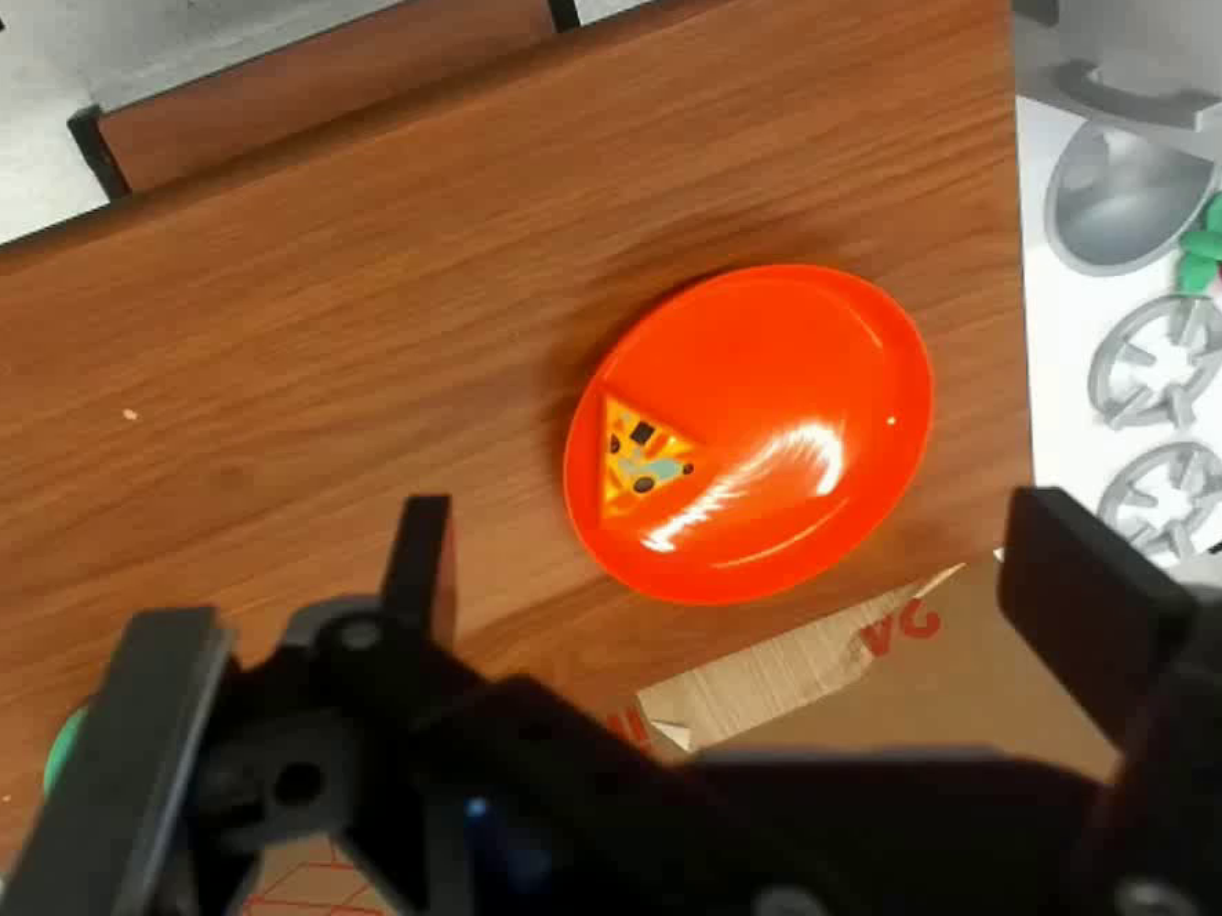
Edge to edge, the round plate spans 19 cm.
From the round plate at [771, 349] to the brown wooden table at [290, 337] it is 22 cm.
